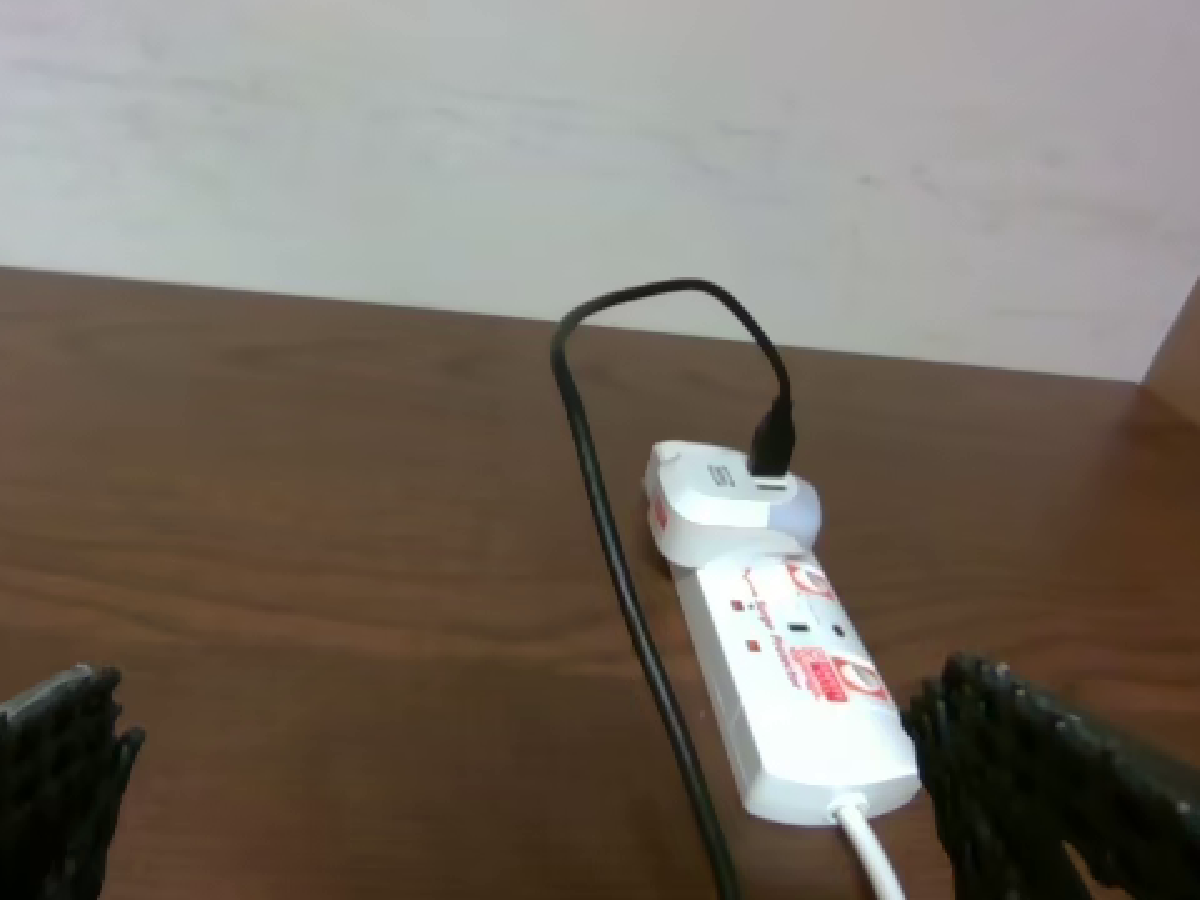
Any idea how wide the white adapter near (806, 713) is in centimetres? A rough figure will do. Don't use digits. six centimetres
